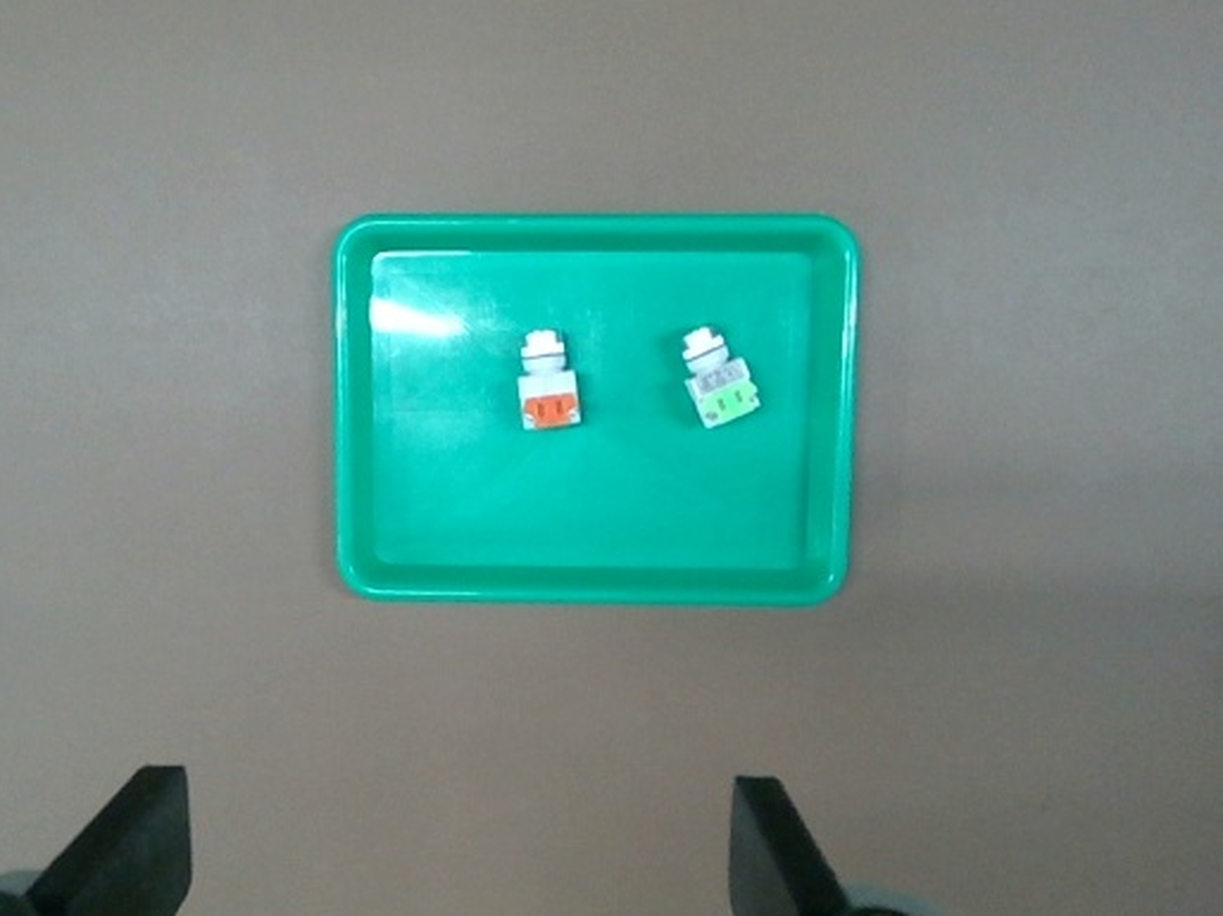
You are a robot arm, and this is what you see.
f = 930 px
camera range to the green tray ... 63 centimeters
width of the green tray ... 33 centimeters
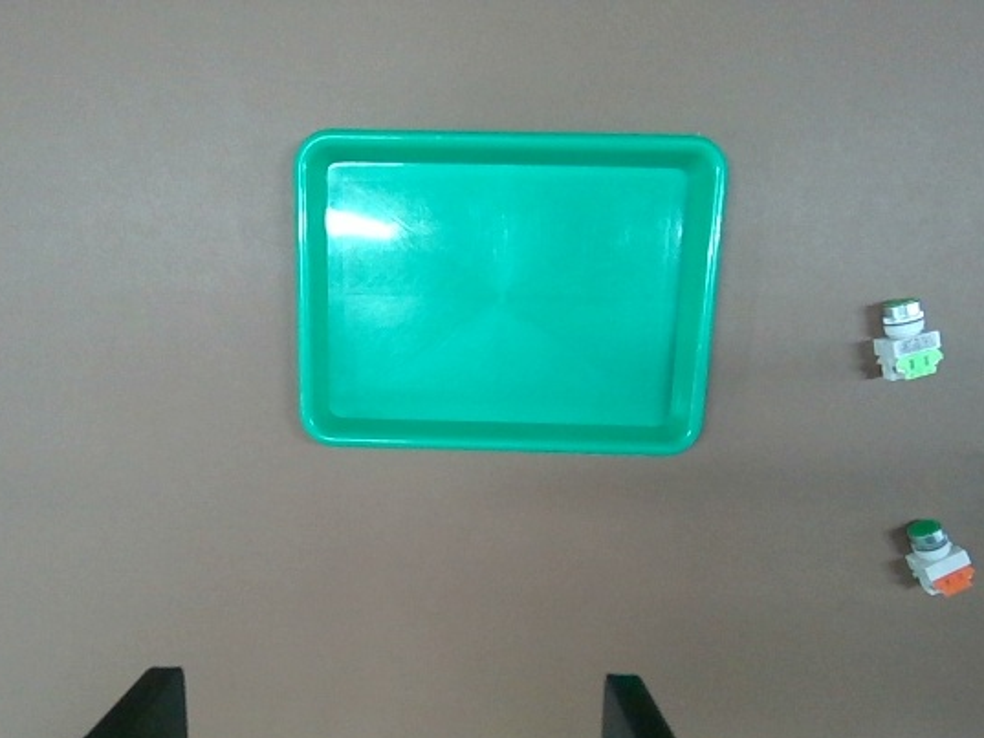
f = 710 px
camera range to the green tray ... 59 centimeters
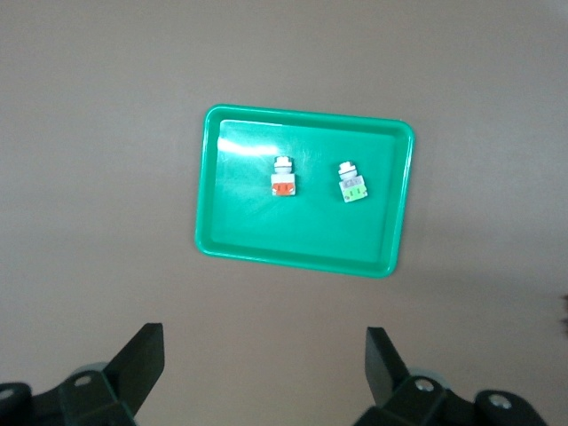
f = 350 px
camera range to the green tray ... 59 centimeters
